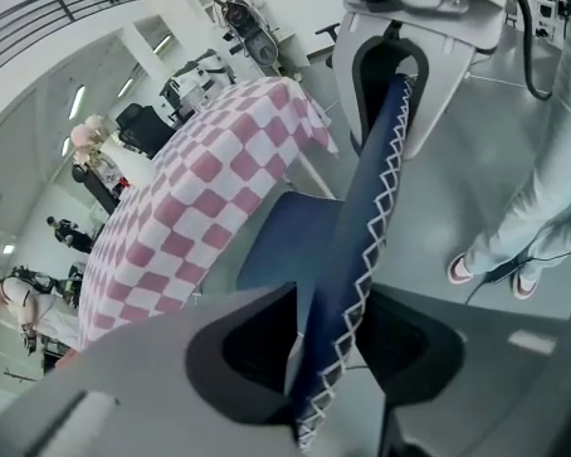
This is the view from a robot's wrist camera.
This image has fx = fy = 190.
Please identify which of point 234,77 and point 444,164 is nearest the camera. Point 444,164.
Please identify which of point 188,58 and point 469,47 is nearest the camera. Point 469,47.
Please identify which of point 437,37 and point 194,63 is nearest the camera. Point 437,37.
